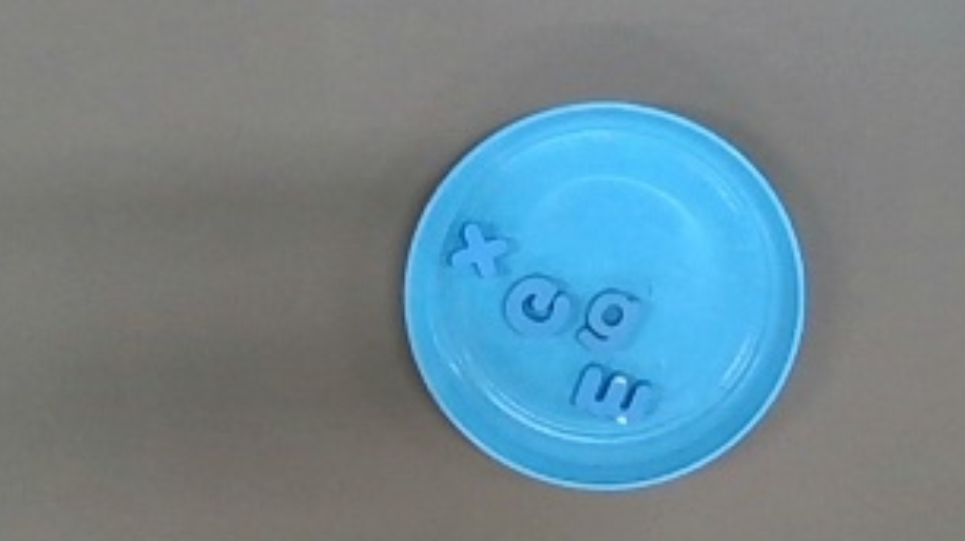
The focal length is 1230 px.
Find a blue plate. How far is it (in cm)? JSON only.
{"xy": [602, 283], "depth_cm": 62.4}
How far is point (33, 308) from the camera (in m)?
0.64
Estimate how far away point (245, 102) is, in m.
0.62
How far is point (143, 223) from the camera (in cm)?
62.9
